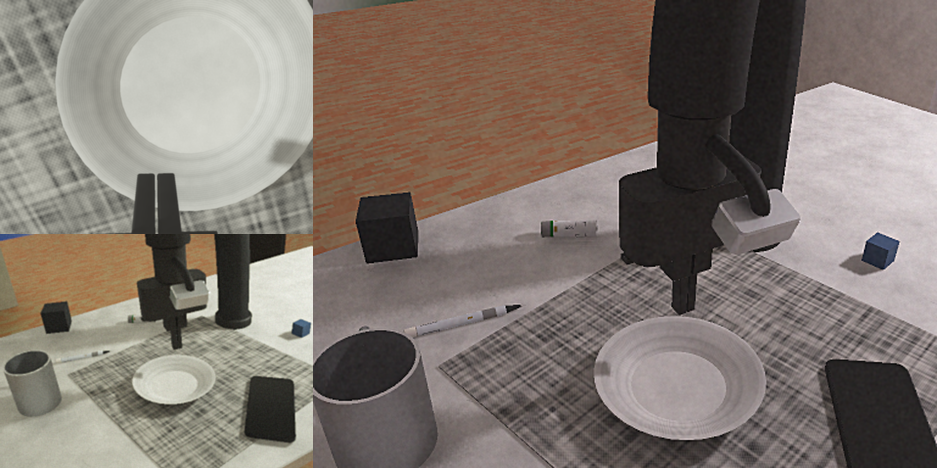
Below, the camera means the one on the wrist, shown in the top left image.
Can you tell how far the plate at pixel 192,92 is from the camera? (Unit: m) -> 0.192 metres
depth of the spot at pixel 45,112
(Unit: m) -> 0.202 metres
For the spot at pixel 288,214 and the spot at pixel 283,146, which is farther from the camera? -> The spot at pixel 288,214
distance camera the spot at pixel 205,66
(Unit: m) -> 0.187 metres
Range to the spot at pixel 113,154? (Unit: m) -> 0.196 metres
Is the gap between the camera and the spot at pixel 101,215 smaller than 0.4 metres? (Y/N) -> Y
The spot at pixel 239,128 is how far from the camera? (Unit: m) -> 0.200 metres
